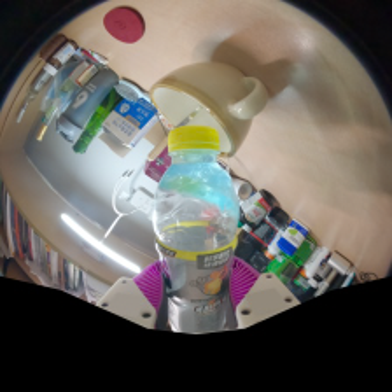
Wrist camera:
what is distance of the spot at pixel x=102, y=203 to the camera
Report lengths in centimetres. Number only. 61.7
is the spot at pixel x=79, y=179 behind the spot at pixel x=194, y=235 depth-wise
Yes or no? Yes.
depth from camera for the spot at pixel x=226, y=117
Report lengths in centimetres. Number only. 8.9
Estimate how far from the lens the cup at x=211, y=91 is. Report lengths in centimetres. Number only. 8.0
